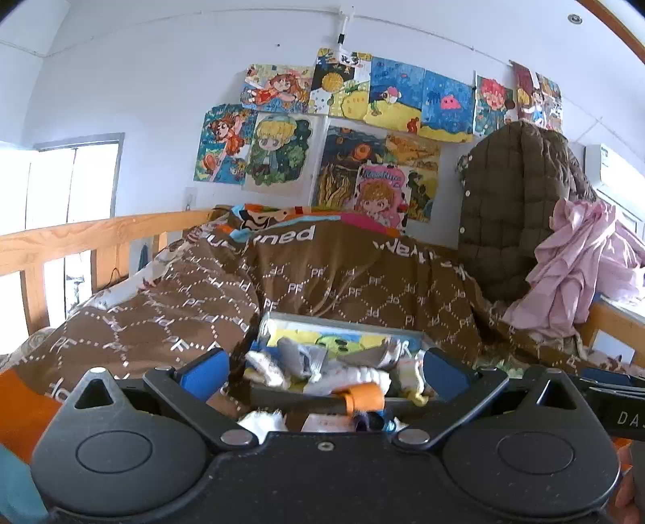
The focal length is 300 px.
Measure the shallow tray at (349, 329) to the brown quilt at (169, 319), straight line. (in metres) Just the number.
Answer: 0.365
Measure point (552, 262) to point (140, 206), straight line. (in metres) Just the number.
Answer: 1.666
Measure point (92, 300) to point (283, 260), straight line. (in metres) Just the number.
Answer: 0.489
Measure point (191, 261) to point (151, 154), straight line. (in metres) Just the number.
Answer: 0.955
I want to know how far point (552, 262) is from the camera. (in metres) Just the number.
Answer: 0.617
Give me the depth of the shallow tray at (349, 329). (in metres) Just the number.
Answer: 0.628
